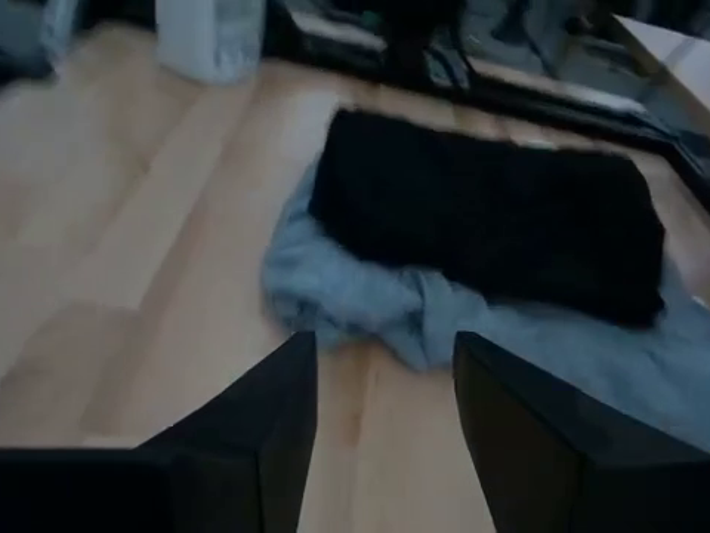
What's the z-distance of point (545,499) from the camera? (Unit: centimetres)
Roughly 6.9 centimetres

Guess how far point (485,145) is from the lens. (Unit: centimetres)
Roughly 41.4 centimetres

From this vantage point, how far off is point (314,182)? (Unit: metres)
Roughly 0.348 metres

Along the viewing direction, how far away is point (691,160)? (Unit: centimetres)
Roughly 60.5 centimetres

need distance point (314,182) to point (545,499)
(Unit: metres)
Roughly 0.299 metres

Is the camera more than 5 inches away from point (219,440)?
No

